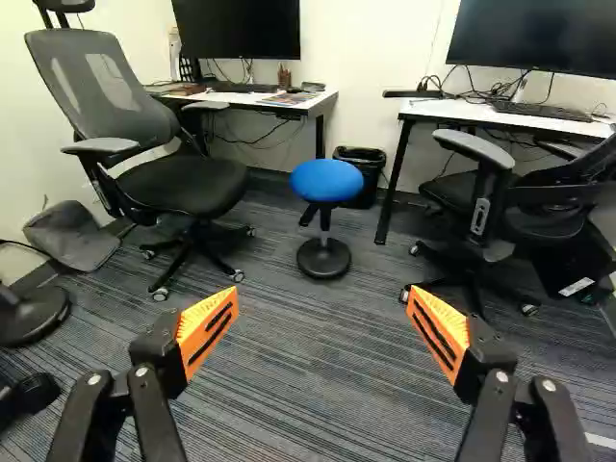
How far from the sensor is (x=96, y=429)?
0.290 ft

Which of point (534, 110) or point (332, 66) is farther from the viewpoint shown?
point (332, 66)

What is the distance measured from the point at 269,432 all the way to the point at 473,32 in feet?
6.115

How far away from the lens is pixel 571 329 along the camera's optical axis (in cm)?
104.7

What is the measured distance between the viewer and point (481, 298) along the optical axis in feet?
3.860

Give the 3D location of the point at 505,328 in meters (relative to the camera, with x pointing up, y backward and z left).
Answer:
(-0.408, -1.054, -0.884)

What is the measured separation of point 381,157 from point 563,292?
1.269 metres

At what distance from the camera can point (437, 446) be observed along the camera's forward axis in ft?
2.423

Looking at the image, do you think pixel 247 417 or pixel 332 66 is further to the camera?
pixel 332 66

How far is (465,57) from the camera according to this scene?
1.102 m

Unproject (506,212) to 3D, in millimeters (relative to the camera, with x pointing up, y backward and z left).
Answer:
(94, -736, -617)

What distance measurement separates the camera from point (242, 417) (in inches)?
31.40

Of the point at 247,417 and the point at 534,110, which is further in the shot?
the point at 534,110

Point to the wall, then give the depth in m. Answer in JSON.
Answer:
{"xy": [375, 43], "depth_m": 1.348}

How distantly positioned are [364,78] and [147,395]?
5.968 feet

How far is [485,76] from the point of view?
1235mm

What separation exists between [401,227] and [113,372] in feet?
5.633

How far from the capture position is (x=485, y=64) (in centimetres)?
109.5
